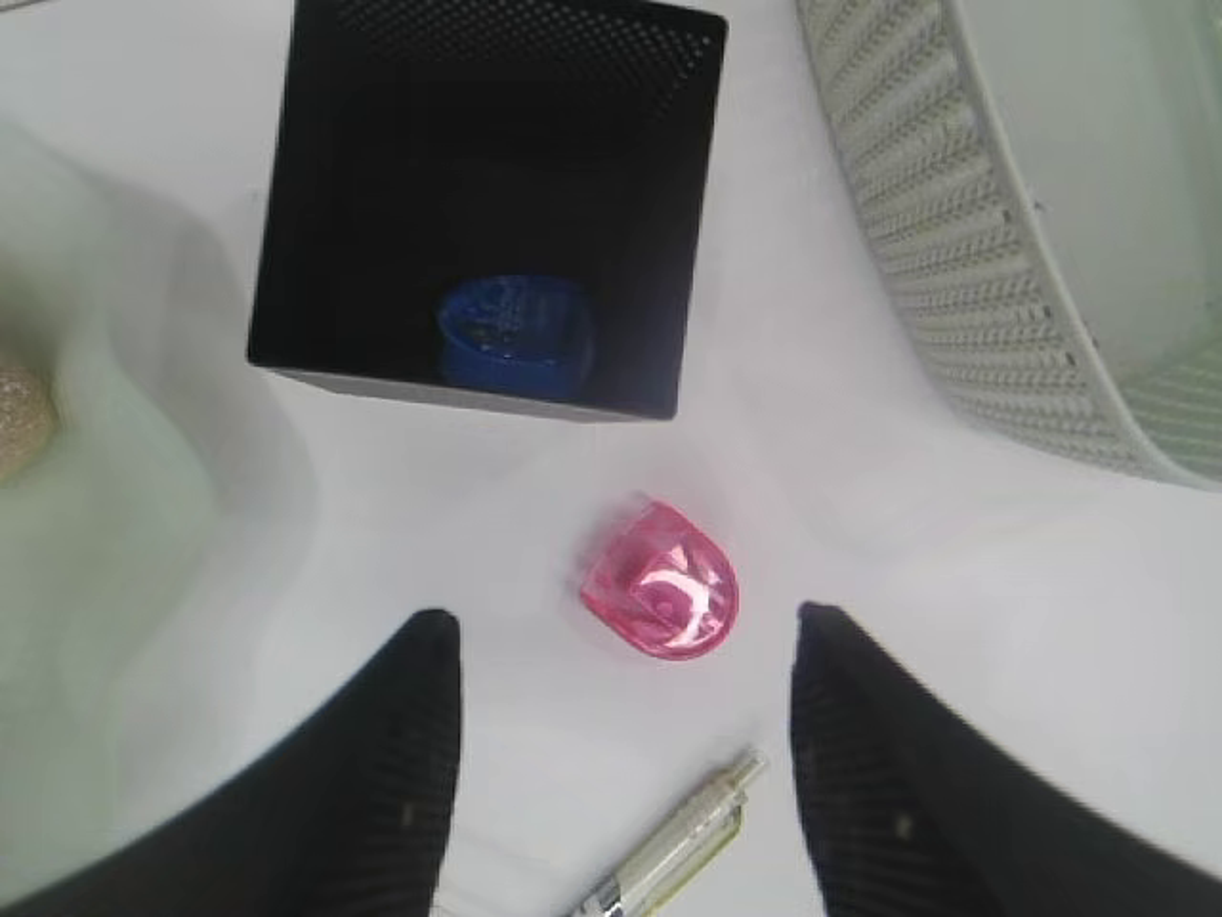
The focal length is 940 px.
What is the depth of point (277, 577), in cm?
25.2
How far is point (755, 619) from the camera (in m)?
0.277
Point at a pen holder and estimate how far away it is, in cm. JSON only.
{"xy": [489, 201], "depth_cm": 25.4}
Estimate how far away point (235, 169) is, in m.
0.248
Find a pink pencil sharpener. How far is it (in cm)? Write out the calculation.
Pixel: (659, 579)
Opposite edges: (620, 638), (708, 535)
Apparent span = √((708 - 620)² + (638 - 535)²) = 135 px
Actual span ≈ 3.6 cm
Distance = focal length × actual span / apparent span = 940 × 3.6 / 135 = 25.1 cm
